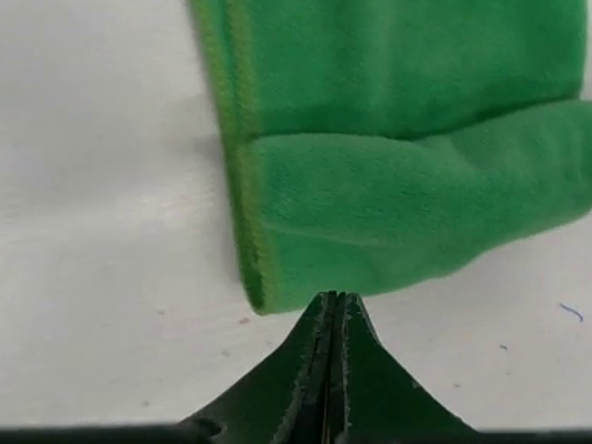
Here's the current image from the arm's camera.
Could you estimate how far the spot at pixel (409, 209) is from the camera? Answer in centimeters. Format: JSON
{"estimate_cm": 20.1}

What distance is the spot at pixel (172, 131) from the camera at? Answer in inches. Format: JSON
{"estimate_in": 8.4}

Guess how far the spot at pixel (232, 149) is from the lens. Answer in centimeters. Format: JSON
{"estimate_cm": 21.4}

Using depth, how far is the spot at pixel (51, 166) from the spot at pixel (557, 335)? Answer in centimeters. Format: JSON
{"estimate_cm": 26.1}

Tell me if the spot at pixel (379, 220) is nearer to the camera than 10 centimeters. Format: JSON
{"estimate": false}

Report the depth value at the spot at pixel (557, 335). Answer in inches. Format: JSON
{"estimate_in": 12.4}

